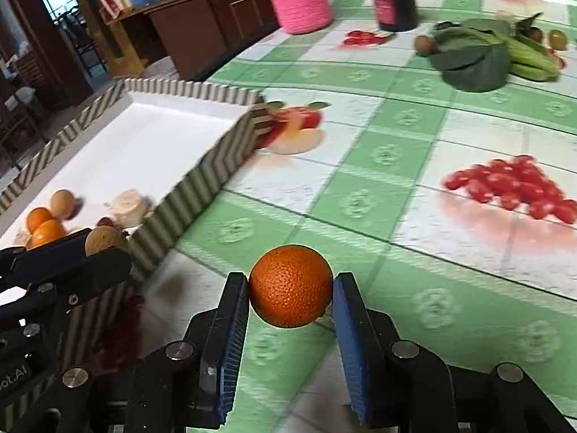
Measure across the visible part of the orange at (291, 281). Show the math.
Physical size ≈ 2.9 cm
Edges: (291, 245), (291, 327)
Size in pixels = 327 - 245 = 82 px
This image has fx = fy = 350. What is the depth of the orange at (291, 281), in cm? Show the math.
Depth = focal length * physical size / size in pixels = 350 * 2.9 / 82 = 12.4 cm
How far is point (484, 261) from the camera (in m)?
0.164
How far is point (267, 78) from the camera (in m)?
0.384
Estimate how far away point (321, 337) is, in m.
0.164
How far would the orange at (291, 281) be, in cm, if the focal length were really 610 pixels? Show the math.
Depth = focal length * physical size / size in pixels = 610 * 2.9 / 82 = 21.6 cm
